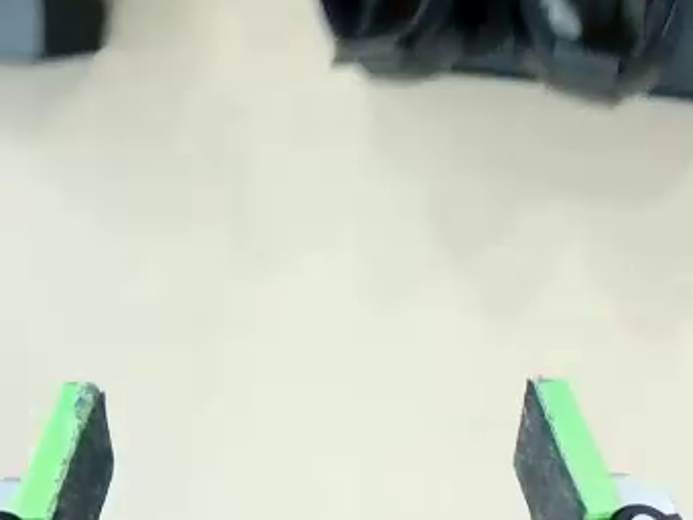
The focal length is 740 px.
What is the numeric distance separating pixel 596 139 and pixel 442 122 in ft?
0.285

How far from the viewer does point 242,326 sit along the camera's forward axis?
0.455 meters

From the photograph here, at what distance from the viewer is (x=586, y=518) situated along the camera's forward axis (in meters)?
0.105

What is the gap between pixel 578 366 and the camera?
389 mm

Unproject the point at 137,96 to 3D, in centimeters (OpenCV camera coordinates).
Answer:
(-14.0, -10.9, 47.2)

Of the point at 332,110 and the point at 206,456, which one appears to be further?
the point at 206,456

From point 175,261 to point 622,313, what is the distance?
276mm

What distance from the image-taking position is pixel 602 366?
384 millimetres

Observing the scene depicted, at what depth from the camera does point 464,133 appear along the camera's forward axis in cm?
40.3

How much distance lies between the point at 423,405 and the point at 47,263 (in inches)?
11.30

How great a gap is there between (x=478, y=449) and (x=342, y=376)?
0.299 ft

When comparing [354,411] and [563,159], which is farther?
[354,411]

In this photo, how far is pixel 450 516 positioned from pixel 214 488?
157 mm

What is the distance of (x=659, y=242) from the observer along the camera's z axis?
0.371 m

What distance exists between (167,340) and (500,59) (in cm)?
27.9

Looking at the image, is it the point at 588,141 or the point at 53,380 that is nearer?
the point at 588,141

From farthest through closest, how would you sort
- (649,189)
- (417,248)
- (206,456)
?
(206,456) > (417,248) > (649,189)

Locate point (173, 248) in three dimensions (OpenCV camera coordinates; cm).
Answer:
(-11.2, -0.7, 46.9)

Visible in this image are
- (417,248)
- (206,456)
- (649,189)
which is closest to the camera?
(649,189)

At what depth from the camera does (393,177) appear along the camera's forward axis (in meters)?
0.419

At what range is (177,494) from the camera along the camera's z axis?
0.479 metres

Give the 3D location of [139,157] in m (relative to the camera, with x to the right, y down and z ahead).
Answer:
(-0.138, -0.068, 0.474)

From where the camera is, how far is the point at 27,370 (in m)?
0.520
